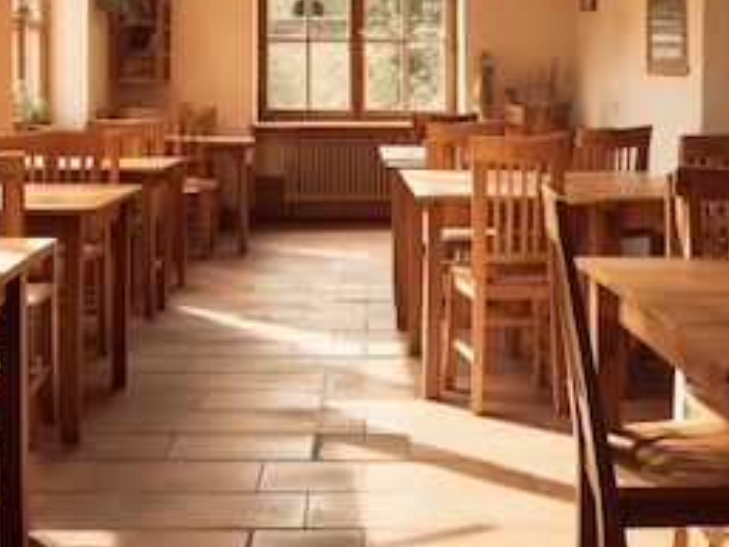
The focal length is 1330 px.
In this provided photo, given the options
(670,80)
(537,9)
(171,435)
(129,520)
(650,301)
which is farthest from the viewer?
(537,9)

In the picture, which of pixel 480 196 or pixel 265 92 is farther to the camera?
pixel 265 92

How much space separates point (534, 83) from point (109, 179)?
5.51m

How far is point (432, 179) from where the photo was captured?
16.9 feet

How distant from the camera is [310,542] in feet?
10.7

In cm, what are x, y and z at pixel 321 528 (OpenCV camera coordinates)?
(-11, 64, 336)

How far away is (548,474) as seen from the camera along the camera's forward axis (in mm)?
3884

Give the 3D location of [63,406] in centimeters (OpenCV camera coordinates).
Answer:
(-93, 41, 410)

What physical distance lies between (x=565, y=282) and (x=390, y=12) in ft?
28.3

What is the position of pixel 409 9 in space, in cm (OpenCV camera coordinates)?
(37, -213, 1061)

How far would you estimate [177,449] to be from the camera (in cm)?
408

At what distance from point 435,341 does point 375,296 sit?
2276mm

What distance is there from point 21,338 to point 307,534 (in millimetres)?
903

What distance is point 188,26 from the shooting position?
33.9 feet

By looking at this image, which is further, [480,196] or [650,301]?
[480,196]

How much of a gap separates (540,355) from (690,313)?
2.80 m

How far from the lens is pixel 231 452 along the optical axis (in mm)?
4052

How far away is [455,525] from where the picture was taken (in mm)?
3414

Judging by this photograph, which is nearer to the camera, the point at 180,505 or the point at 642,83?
the point at 180,505

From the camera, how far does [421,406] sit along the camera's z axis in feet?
15.3

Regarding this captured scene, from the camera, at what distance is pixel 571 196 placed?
15.1 feet

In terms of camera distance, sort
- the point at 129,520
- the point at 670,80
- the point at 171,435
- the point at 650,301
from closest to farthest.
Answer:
the point at 650,301, the point at 129,520, the point at 171,435, the point at 670,80

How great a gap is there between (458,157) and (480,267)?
54.9 inches
